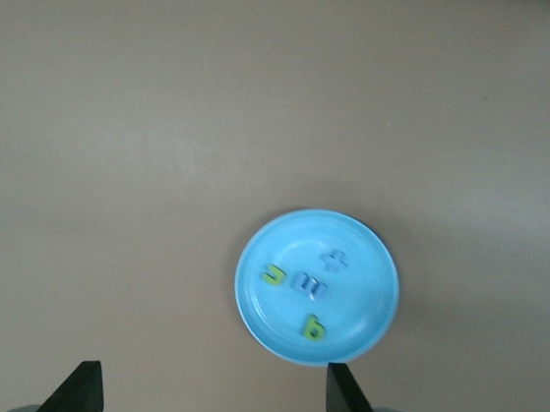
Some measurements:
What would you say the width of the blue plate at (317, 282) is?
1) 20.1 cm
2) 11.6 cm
1
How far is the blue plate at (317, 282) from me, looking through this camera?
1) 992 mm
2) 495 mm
2
